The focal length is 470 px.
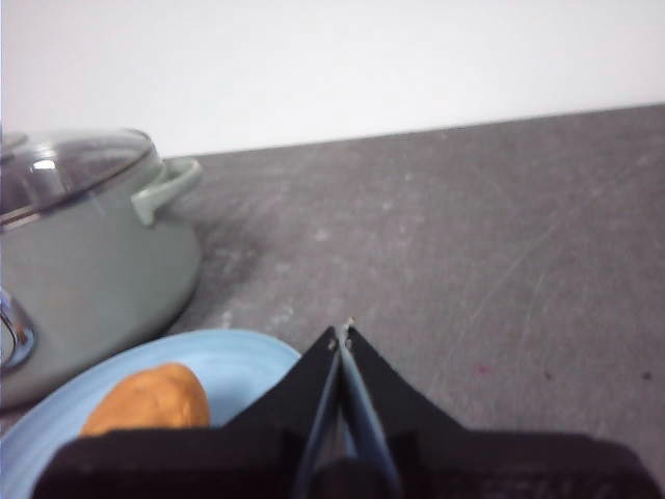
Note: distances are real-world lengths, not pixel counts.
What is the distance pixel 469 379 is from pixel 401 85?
1.791 feet

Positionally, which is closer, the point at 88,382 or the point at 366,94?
the point at 88,382

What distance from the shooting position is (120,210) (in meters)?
0.323

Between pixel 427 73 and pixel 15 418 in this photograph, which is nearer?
pixel 15 418

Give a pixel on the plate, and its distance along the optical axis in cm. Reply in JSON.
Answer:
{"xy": [235, 364], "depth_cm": 32.7}

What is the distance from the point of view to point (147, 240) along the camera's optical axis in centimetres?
34.4

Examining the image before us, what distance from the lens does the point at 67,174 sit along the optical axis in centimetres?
43.6

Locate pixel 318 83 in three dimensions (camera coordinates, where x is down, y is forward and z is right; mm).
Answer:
(-261, 745, -36)

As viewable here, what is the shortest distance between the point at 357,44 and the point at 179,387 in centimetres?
60.0

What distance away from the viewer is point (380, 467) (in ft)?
0.258

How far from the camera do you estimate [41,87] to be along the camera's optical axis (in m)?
0.839

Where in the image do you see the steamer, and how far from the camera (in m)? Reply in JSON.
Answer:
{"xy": [95, 271], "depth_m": 0.313}

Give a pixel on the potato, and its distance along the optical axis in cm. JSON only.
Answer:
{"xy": [148, 400], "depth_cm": 23.9}

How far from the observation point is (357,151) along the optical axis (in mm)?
715

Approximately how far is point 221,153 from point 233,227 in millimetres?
335

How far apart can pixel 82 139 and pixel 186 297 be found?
0.186 metres

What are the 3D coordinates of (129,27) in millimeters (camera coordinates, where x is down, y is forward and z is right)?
(-352, 752, -338)

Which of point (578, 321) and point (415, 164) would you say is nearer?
point (578, 321)

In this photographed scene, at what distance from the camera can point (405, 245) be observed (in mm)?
441

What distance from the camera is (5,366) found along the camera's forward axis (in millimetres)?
292
